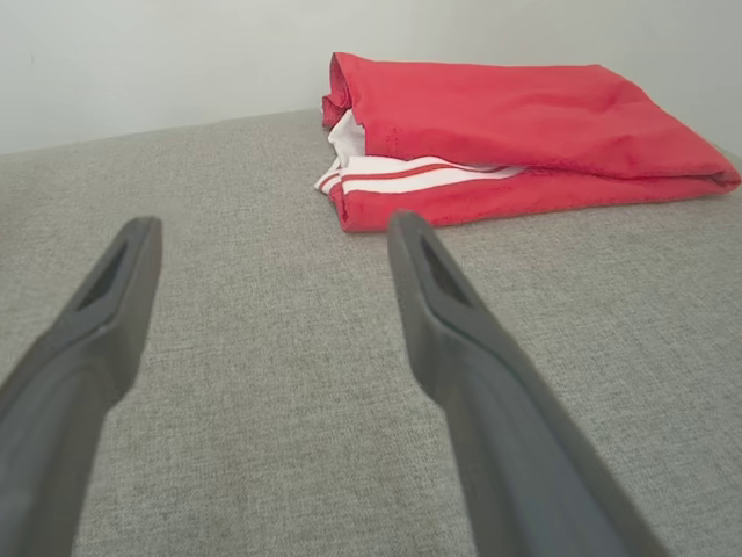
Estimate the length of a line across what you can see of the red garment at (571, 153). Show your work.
Actual span ≈ 21.9 cm
Opposite edges: (331, 141), (727, 161)
Span in the image = sqrt((727 - 331)^2 + (161 - 141)^2) = 397 px
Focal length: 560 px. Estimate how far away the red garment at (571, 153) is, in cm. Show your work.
Distance from the camera = focal length * actual span / span in the image = 560 * 21.9 / 397 = 30.9 cm
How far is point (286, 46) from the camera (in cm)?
58.0
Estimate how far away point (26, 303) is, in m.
0.259
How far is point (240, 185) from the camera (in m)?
0.338
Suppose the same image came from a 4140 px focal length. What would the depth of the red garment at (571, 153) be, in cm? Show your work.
Distance from the camera = focal length * actual span / span in the image = 4140 * 21.9 / 397 = 228.4 cm
